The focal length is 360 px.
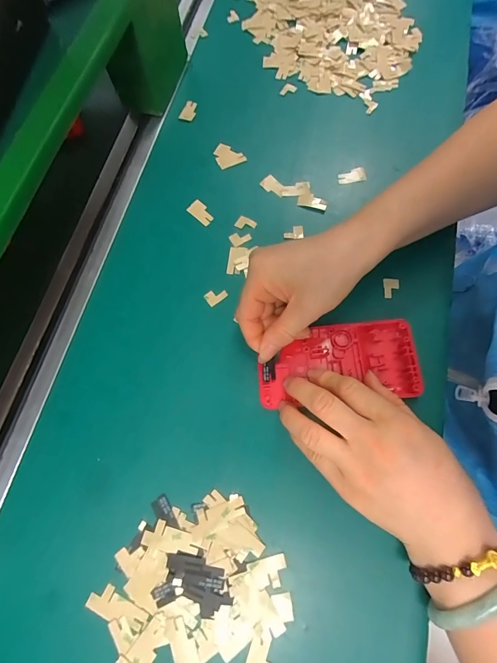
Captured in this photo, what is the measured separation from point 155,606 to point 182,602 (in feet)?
0.060

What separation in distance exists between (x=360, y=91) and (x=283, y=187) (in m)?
0.147

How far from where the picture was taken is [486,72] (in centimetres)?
64.6

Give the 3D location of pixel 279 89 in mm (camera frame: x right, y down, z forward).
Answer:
(34, -263, 393)

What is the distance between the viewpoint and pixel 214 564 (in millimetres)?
245

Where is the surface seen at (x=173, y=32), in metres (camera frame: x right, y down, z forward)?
(-0.076, -0.303, 0.368)

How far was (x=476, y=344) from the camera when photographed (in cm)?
30.2

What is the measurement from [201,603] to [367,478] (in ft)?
0.450

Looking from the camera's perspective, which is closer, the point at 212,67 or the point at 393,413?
the point at 393,413

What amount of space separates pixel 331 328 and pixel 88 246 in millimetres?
235

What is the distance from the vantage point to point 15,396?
29.2 centimetres

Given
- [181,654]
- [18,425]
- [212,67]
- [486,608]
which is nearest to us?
[486,608]

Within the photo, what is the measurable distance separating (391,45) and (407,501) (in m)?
0.462

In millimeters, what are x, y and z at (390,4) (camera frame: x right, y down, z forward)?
(168, -384, 424)

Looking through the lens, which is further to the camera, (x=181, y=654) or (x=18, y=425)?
(x=18, y=425)

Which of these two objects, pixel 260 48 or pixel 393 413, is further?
pixel 260 48

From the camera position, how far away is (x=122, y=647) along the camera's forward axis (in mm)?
233

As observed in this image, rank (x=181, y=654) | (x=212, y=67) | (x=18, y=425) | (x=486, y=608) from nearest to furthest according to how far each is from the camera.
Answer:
(x=486, y=608) < (x=181, y=654) < (x=18, y=425) < (x=212, y=67)

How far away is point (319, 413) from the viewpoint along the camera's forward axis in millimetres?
234

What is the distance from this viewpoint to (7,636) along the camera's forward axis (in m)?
0.360

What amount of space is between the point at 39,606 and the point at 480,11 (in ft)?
3.787

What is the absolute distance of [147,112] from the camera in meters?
0.376

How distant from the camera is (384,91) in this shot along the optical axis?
1.255ft
